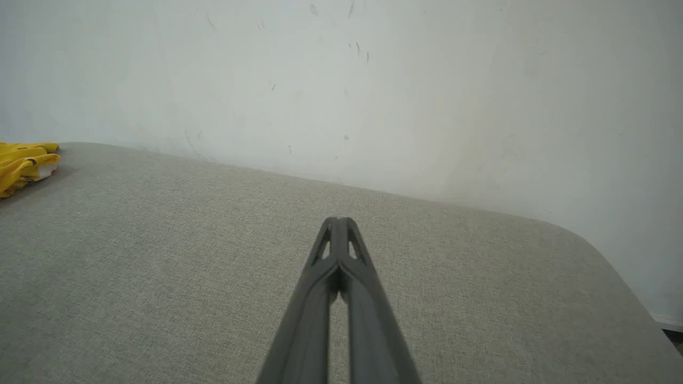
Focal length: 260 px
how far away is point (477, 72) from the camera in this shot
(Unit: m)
0.408

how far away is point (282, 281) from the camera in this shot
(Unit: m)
0.261

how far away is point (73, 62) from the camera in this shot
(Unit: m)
0.588

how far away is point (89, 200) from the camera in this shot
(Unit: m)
0.348

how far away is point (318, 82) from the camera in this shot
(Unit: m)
0.479

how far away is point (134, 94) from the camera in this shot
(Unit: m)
0.595

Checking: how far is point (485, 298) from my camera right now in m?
0.269

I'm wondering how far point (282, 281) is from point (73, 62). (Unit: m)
0.762

